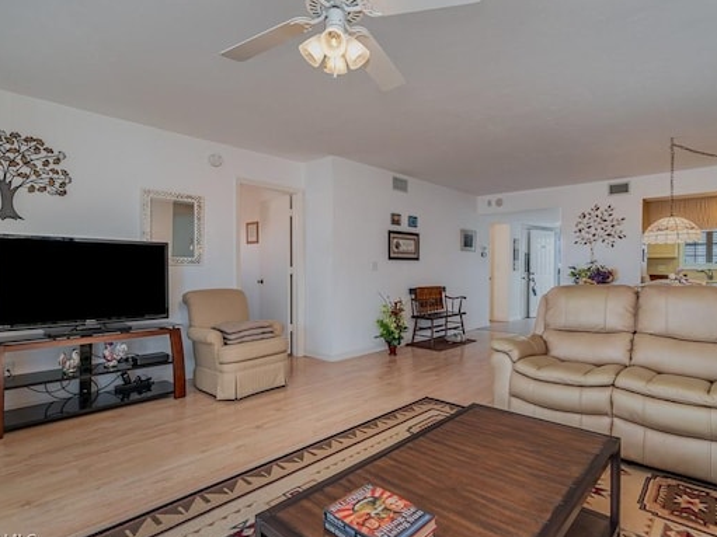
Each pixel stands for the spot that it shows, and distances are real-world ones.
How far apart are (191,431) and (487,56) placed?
128 inches

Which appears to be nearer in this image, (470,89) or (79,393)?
(470,89)

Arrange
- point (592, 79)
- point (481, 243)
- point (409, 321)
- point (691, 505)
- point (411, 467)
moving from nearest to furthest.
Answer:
point (411, 467) → point (691, 505) → point (592, 79) → point (409, 321) → point (481, 243)

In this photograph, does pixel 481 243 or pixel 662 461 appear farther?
pixel 481 243

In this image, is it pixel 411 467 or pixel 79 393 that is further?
pixel 79 393

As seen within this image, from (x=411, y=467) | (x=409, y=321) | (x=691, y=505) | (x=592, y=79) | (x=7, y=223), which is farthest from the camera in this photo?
(x=409, y=321)

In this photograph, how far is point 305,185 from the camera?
207 inches

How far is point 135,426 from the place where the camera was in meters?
3.05

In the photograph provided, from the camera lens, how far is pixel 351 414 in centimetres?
317

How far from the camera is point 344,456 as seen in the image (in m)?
2.47

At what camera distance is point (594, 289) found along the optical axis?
301 cm

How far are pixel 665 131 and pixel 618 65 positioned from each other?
1.72 metres

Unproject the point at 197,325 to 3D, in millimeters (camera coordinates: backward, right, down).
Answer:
(-3901, -1512, 540)

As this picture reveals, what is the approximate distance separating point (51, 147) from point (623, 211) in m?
6.85

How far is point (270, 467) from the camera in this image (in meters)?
2.38

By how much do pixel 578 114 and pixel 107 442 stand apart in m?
4.44

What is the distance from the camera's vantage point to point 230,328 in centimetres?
372

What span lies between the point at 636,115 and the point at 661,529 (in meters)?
3.20

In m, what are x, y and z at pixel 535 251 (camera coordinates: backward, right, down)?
(-9.13, 4.26, -0.41)

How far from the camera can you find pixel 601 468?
145cm

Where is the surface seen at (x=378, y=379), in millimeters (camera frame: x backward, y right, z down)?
(-4111, 220, 1143)

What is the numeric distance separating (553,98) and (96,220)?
4079mm

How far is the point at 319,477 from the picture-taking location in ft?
7.33
